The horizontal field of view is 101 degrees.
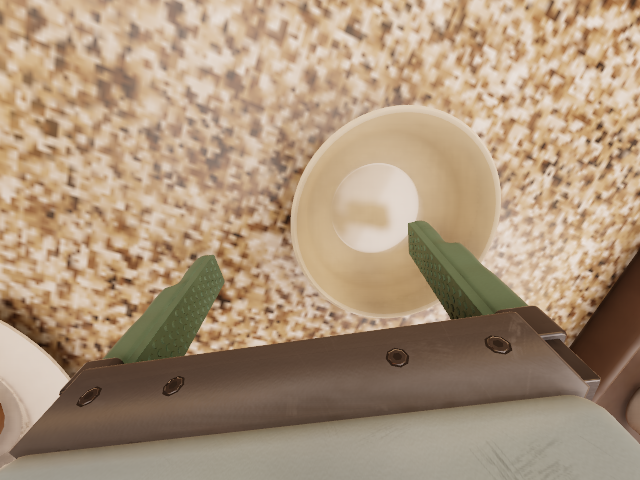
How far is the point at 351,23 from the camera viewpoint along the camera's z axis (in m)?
0.14

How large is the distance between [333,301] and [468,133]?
0.347ft

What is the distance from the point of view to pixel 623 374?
0.809 feet

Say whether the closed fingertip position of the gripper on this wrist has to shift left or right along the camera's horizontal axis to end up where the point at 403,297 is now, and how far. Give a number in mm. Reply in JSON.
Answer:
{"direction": "right", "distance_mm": 55}

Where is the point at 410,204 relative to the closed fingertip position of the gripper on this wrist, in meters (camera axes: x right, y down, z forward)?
(0.064, -0.031, 0.018)

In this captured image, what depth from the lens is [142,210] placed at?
15.9cm

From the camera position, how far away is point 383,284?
0.554 ft

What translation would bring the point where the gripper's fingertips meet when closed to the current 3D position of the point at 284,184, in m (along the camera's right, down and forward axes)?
(-0.017, -0.043, 0.012)

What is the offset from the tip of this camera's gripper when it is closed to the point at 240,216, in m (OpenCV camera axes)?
(-0.046, -0.023, 0.015)

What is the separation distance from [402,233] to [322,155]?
0.281ft

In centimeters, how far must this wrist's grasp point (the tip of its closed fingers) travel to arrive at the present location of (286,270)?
3.7

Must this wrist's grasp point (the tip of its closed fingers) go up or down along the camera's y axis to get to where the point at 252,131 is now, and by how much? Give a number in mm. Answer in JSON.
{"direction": "up", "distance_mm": 71}

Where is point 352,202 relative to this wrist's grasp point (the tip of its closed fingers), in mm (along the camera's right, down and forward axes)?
(26, -32, 13)

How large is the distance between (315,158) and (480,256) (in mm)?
105

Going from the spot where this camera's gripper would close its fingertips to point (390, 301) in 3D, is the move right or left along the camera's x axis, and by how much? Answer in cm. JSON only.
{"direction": "right", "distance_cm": 4.7}

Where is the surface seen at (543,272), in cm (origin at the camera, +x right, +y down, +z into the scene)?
(17.8, 2.6, 20.8)

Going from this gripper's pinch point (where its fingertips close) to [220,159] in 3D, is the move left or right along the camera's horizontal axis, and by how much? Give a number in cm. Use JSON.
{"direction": "left", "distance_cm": 5.4}

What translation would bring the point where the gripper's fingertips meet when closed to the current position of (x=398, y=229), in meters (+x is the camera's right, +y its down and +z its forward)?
(0.057, -0.015, 0.022)

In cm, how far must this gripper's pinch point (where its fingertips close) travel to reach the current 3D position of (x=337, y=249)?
2.4

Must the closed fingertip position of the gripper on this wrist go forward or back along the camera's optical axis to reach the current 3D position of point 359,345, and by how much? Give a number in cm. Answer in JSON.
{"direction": "back", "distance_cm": 9.2}
